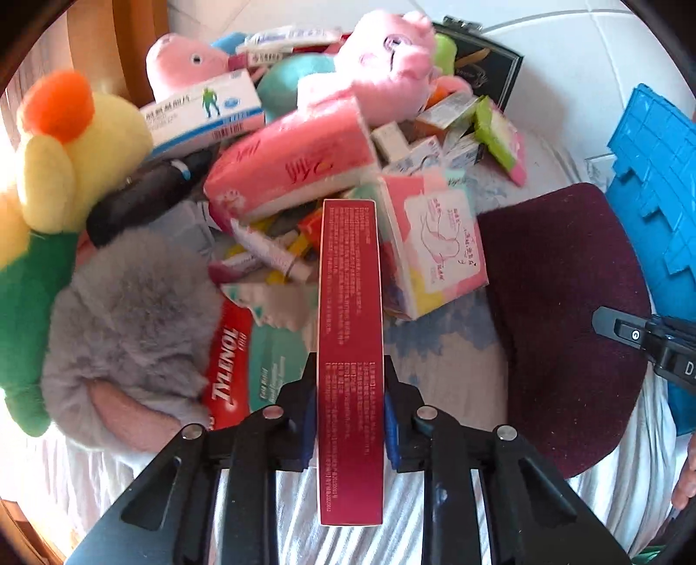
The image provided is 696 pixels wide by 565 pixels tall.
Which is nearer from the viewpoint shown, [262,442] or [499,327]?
[262,442]

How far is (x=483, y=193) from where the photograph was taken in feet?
0.85

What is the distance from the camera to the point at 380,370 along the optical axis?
97 mm

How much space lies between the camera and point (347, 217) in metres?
0.12

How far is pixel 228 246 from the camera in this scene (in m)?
0.16

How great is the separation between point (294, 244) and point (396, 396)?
0.11 meters

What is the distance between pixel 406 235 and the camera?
131mm

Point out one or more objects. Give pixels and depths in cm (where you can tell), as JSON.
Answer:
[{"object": "pink tissue pack", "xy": [291, 165]}, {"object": "yellow-green plush", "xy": [47, 183]}, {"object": "long dark red box", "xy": [350, 330], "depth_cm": 10.3}, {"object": "Tylenol box", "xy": [229, 370], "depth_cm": 12.8}]

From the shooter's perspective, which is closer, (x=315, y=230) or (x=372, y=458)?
(x=372, y=458)

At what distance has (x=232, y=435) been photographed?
0.07 m

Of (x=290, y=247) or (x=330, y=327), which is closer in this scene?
(x=330, y=327)

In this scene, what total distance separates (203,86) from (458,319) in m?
0.25

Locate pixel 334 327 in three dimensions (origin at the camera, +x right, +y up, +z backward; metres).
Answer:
(-0.004, -0.014, -0.103)

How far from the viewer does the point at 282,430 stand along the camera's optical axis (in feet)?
0.23

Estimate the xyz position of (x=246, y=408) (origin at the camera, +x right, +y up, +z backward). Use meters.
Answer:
(-0.050, -0.060, -0.122)

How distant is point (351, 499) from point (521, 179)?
42.2 centimetres

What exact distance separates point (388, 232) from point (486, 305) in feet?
0.35

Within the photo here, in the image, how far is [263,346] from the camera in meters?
0.14
